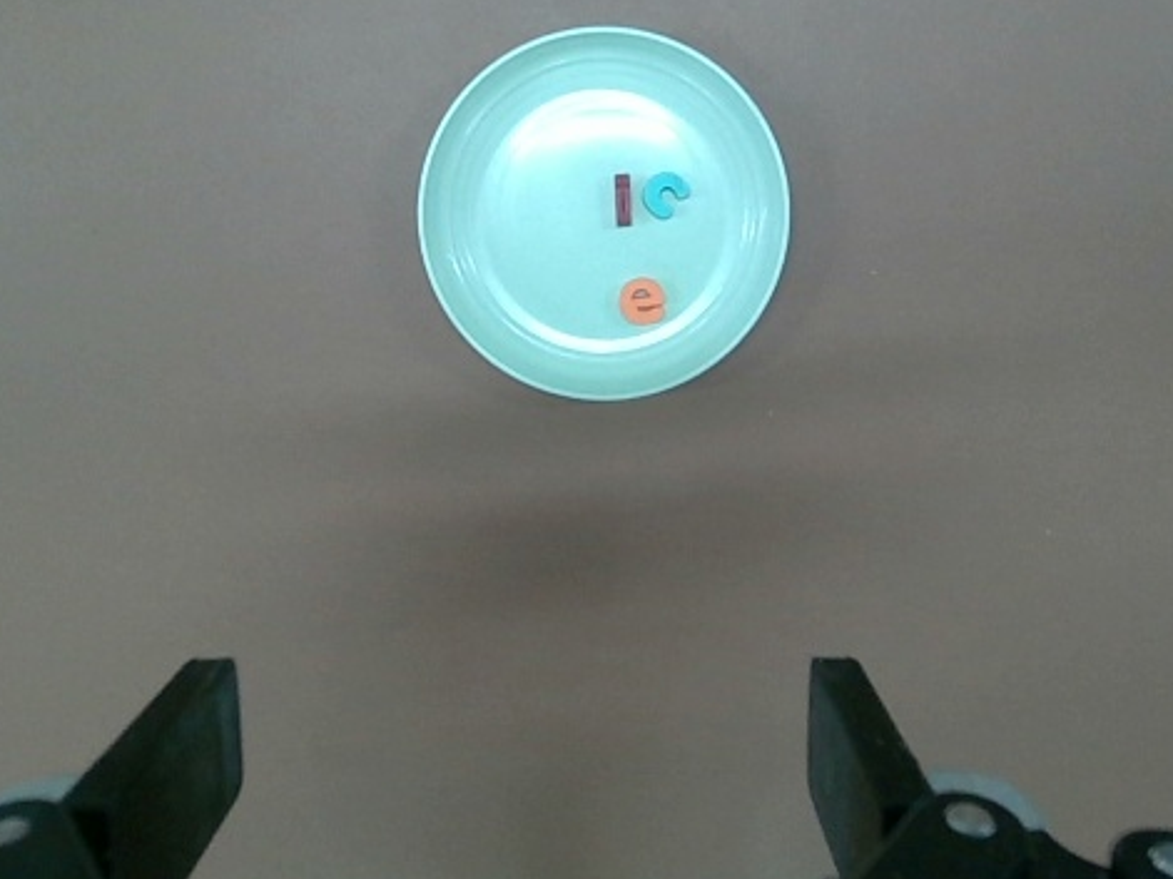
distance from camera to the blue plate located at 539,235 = 53.1 centimetres
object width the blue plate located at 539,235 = 19.5 centimetres
